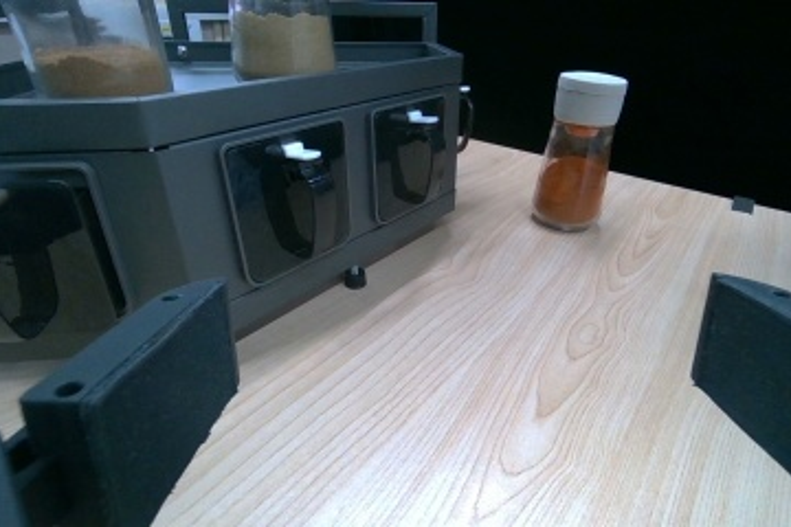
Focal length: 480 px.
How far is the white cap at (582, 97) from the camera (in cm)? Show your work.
True span ≈ 4.8 cm
Opposite edges: (557, 94), (620, 103)
Span in the image = √((620 - 557)² + (103 - 94)²) = 64 px
Distance from the camera = focal length · true span / span in the image = 480 · 4.8 / 64 = 36.0 cm
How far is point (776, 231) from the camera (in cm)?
46.4
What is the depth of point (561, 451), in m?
0.20
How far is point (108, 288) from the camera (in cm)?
20.1
